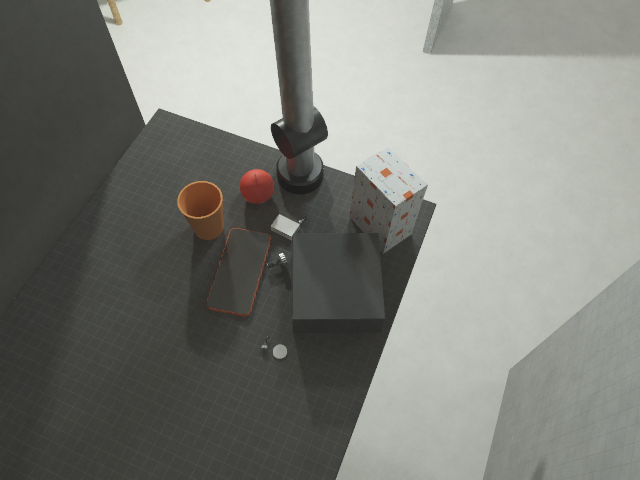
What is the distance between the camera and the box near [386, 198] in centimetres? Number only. 83
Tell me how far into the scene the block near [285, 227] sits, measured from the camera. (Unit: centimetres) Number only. 96
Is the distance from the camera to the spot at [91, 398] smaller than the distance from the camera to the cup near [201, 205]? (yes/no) yes
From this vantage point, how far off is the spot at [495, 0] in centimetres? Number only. 232
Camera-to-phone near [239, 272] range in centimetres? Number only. 92
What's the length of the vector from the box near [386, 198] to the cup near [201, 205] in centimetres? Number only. 34
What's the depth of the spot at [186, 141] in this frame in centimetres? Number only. 107
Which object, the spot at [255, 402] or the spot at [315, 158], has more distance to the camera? spot at [315, 158]
